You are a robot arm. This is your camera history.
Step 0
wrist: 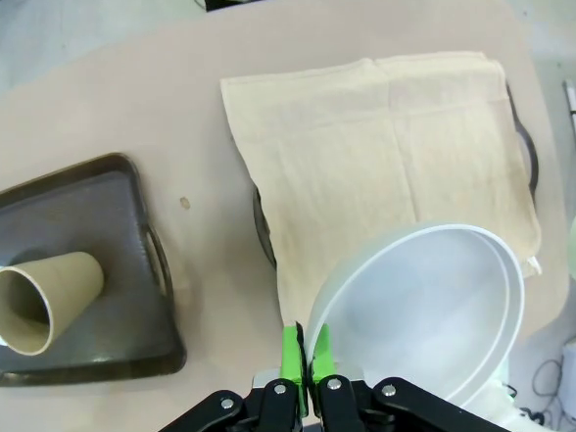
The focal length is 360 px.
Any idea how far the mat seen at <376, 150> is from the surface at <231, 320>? The actual distance between the mat seen at <376, 150> and the surface at <231, 320> is close to 0.292 m.
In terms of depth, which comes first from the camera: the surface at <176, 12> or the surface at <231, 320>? Of the surface at <176, 12> and the surface at <231, 320>, the lower depth value goes to the surface at <231, 320>.
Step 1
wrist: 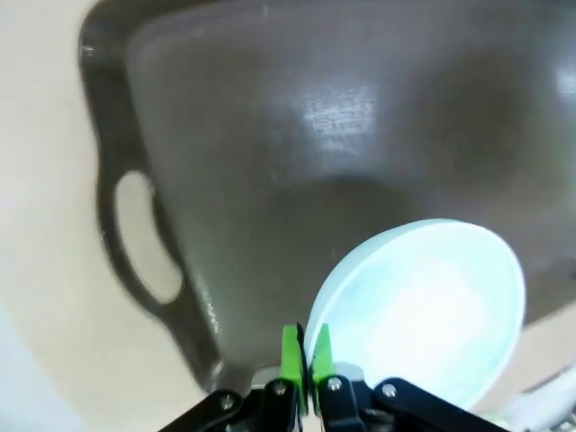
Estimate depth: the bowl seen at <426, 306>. Looking through the camera, the bowl seen at <426, 306> is about 0.155 m away.
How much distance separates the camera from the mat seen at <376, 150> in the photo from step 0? In camera coordinates, the mat seen at <376, 150> in the photo from step 0 has a depth of 0.454 m.
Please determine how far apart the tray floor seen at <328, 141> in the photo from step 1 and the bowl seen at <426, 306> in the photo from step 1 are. The bowl seen at <426, 306> in the photo from step 1 lies at a distance from the tray floor seen at <328, 141> in the photo from step 1 of about 0.105 m.
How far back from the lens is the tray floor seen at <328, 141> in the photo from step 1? The scene depth at the tray floor seen at <328, 141> in the photo from step 1 is 0.200 m.
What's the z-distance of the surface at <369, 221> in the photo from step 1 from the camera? The distance between the camera and the surface at <369, 221> in the photo from step 1 comes out to 0.223 m.
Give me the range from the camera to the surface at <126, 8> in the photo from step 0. From the lens, the surface at <126, 8> in the photo from step 0 is about 1.096 m away.
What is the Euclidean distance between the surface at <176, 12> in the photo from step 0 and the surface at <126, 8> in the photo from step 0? The Euclidean distance from the surface at <176, 12> in the photo from step 0 to the surface at <126, 8> in the photo from step 0 measures 0.207 m.
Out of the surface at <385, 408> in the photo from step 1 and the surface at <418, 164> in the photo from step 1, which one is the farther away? Of the surface at <385, 408> in the photo from step 1 and the surface at <418, 164> in the photo from step 1, the more distant from the viewpoint is the surface at <418, 164> in the photo from step 1.
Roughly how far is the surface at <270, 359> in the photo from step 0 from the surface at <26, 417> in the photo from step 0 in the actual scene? As the crow flies, the surface at <270, 359> in the photo from step 0 to the surface at <26, 417> in the photo from step 0 is 0.422 m.
